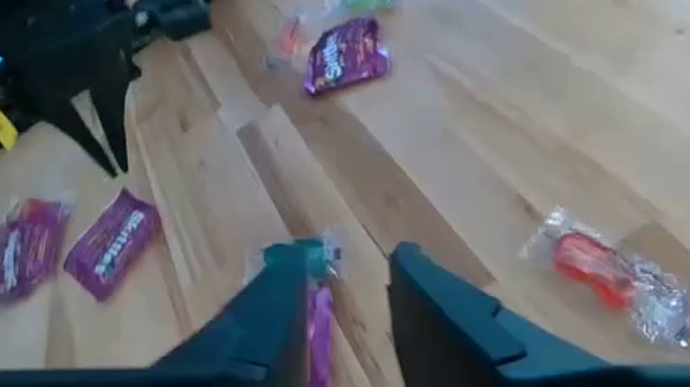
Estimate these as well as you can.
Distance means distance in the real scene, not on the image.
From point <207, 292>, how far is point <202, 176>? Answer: ~108 millimeters
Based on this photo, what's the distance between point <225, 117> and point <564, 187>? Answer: ~278 millimeters
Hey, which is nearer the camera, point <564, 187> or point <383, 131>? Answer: Point <564, 187>
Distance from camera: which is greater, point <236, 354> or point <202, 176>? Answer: Point <202, 176>
